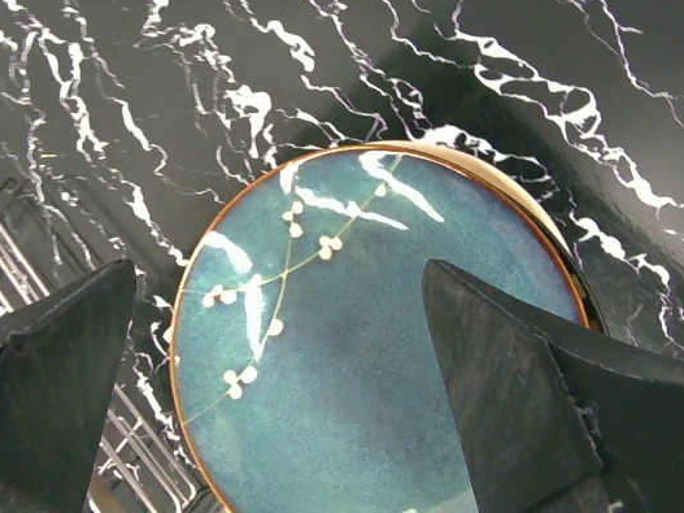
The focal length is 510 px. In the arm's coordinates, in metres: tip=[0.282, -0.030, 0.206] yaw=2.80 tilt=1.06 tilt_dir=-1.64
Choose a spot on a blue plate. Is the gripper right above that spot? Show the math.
Blue plate: pixel (313, 409)
Where the gripper would land: (391, 271)
Error right in the image ≈ -0.043 m
Error up in the image ≈ -0.075 m
Image right, in the arm's axes = (cos(yaw), sin(yaw)) = (cos(2.80), sin(2.80)) = (-0.942, 0.335)
Image up, in the arm's axes = (-sin(yaw), cos(yaw)) = (-0.335, -0.942)
Move = error right * image right + error up * image up = -0.043 * (-0.942, 0.335) + (-0.075) * (-0.335, -0.942) = (0.066, 0.056) m
New position = tip + move = (0.282, -0.030) + (0.066, 0.056) = (0.348, 0.026) m
Length of the move = sqrt(0.066^2 + 0.056^2) = 0.087 m
Lined up (within 0.02 m)? 0.087 >= 0.02, so no
